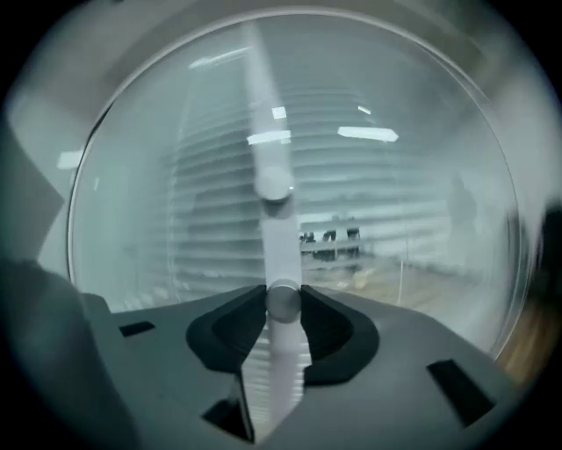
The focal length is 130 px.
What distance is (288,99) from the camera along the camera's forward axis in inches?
7.19

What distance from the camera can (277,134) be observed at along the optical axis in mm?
125

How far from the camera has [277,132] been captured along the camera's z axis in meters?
0.126

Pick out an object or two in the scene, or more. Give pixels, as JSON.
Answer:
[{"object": "round metal knob", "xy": [284, 298]}]
